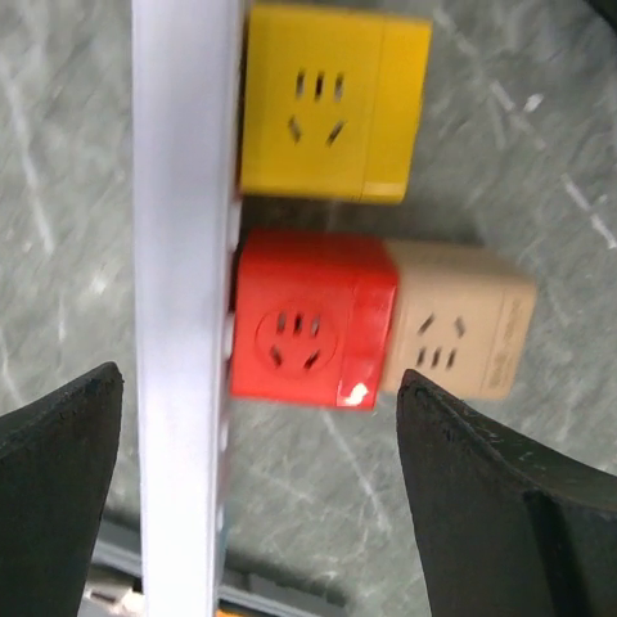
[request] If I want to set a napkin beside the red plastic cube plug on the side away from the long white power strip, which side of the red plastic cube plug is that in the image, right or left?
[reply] right
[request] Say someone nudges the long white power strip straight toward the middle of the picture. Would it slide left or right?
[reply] right
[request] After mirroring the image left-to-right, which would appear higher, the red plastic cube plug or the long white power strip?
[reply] the long white power strip
